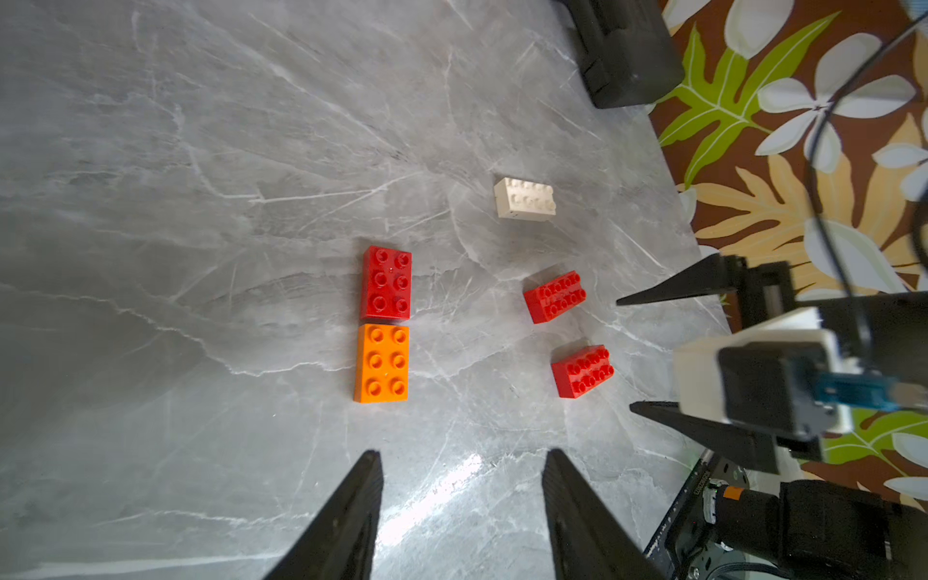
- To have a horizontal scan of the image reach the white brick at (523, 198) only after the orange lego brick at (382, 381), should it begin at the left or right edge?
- left
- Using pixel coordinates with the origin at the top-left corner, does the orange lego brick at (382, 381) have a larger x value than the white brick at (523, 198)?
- no
